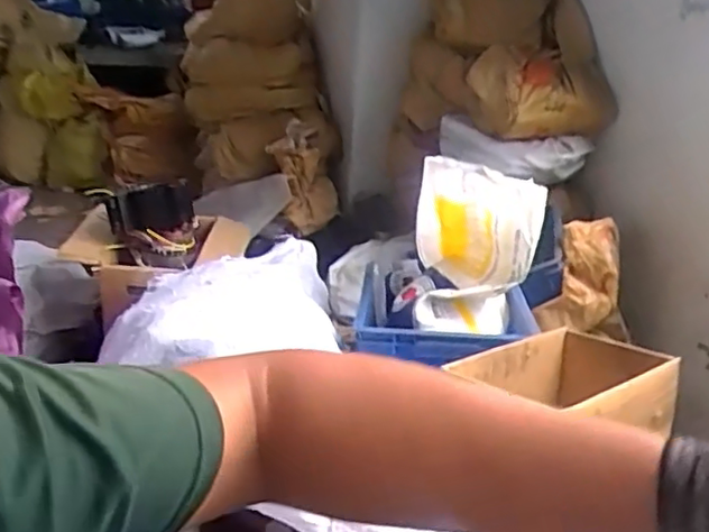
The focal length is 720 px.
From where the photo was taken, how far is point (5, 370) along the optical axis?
0.31m

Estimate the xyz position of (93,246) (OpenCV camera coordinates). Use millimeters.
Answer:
(-524, -39, 1437)

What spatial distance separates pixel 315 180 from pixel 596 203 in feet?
2.58

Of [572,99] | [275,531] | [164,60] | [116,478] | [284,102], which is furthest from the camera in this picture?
[164,60]

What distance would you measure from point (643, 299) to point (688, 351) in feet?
0.66

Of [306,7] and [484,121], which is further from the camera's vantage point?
[306,7]

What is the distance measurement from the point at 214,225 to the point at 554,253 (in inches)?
28.91

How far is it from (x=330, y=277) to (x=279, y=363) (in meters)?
1.34

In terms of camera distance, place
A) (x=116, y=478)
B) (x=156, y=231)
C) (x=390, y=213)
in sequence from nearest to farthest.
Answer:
(x=116, y=478), (x=156, y=231), (x=390, y=213)

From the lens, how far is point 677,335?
4.962ft

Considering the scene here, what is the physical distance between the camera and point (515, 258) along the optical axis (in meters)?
1.14

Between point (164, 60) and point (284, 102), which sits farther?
point (164, 60)

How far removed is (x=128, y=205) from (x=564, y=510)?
122.1cm

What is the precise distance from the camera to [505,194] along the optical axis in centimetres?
115.2

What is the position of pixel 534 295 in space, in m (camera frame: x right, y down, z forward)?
(0.356, 0.059, 1.416)

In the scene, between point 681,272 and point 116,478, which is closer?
point 116,478

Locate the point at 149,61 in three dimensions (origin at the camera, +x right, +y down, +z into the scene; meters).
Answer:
(-0.763, -0.763, 2.669)

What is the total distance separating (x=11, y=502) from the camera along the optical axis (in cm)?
29.2

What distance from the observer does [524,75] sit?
5.399 ft

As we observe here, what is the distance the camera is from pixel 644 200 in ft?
5.35

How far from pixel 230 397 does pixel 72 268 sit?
1443mm

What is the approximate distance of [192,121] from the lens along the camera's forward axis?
2.29 metres

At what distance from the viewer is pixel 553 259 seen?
1412mm
